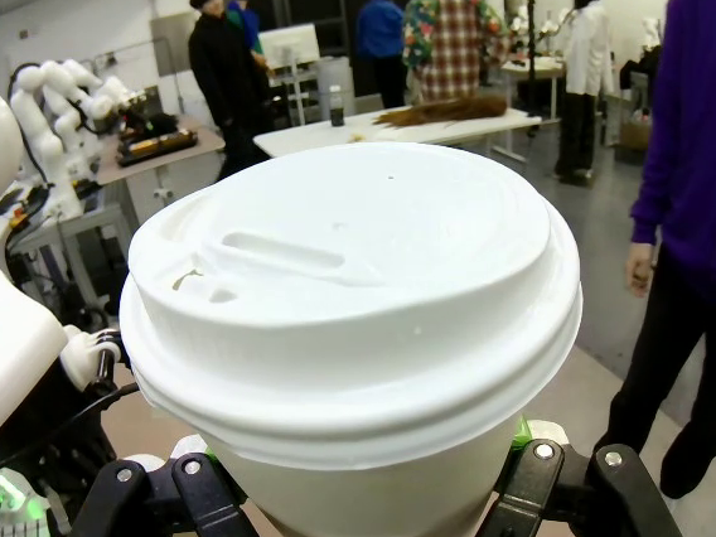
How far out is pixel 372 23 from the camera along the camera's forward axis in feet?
13.186

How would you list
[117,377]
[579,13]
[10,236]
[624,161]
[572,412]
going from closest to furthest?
[117,377]
[572,412]
[10,236]
[579,13]
[624,161]

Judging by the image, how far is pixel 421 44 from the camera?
223.9 centimetres

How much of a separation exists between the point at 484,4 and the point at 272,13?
443.6 cm

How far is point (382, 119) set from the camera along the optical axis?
1.982m

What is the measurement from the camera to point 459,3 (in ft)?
6.938

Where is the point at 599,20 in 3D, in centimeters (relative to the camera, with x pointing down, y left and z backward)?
(-183.8, -180.7, -274.0)

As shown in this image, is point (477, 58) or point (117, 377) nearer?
point (117, 377)

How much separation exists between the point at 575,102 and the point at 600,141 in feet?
4.787

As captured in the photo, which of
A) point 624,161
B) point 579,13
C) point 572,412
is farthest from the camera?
point 624,161

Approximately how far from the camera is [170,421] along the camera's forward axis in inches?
24.65

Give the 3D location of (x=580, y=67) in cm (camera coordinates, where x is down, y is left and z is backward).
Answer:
(-153.1, -170.6, -299.7)

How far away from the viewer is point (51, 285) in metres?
2.142

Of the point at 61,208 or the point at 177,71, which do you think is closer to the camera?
the point at 61,208

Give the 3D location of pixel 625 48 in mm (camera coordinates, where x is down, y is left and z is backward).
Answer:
(-2486, -3051, -4169)

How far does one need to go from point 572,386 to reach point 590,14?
2.717m

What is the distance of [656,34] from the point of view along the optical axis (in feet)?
12.057

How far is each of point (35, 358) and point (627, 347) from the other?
219.9 cm

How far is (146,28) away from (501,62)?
16.109 feet

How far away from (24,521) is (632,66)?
4.967 m

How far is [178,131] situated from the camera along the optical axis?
205.6 centimetres

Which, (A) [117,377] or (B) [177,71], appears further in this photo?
(B) [177,71]

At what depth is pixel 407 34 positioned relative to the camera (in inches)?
89.66
